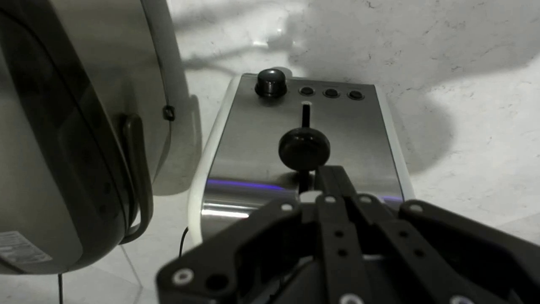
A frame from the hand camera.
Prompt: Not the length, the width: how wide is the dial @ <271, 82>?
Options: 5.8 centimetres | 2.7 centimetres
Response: 2.7 centimetres

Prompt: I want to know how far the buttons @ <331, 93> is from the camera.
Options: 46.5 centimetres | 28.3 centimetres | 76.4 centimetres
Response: 28.3 centimetres

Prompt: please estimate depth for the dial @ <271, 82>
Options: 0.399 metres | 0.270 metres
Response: 0.270 metres

